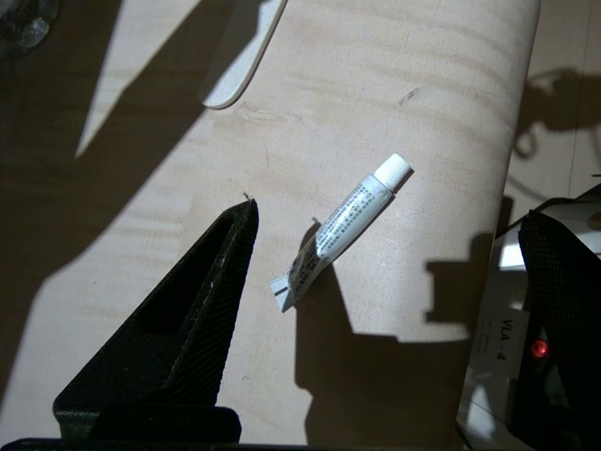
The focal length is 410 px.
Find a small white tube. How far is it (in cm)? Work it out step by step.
Position in the image: (338, 231)
Edges: (276, 298), (404, 160)
Span in the image = sqrt((404 - 276)^2 + (298 - 160)^2) = 188 px
Physical span ≈ 7.5 cm
Depth = focal length * physical span / span in the image = 410 * 7.5 / 188 = 16.4 cm
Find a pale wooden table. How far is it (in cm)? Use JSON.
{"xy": [394, 94], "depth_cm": 16.9}
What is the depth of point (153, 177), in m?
0.196
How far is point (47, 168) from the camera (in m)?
0.215
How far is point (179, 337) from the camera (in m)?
0.074
